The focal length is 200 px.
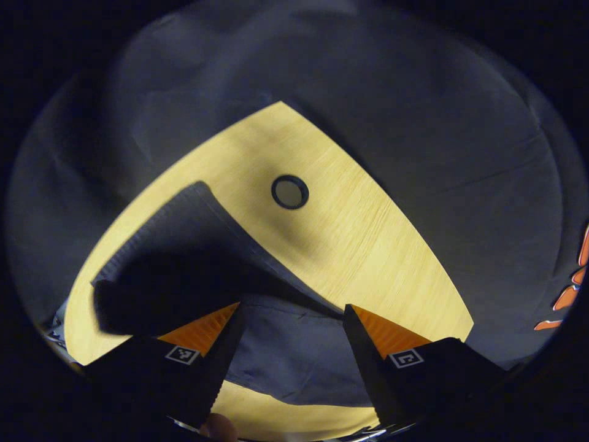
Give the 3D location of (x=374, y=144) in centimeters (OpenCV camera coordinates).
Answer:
(14.0, -15.3, 30.1)

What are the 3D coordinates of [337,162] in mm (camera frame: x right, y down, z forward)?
(84, -131, 362)

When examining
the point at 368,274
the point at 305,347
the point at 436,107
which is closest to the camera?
the point at 436,107

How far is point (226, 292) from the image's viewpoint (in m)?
0.224

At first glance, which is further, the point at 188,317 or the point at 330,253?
the point at 330,253

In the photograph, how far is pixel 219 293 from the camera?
22.0cm

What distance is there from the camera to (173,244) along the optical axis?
212mm

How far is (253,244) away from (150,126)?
1.706 ft

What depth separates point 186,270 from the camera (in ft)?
0.694

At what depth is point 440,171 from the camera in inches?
9.12

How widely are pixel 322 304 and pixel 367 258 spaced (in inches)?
5.05

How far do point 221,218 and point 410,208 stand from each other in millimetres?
360

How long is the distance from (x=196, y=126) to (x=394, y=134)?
0.480m

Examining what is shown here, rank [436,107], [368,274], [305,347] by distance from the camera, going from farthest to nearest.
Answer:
[368,274] → [305,347] → [436,107]

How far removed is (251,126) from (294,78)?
0.135 meters

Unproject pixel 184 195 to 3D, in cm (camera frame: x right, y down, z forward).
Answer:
(-14.6, -3.9, 23.1)

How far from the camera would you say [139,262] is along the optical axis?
0.612 ft

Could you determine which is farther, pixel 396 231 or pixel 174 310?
pixel 396 231

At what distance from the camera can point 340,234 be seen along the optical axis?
0.321 m

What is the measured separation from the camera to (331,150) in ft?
1.193

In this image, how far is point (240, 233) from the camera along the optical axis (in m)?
0.253

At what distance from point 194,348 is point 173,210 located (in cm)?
20.4

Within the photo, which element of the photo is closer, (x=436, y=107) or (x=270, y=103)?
(x=436, y=107)
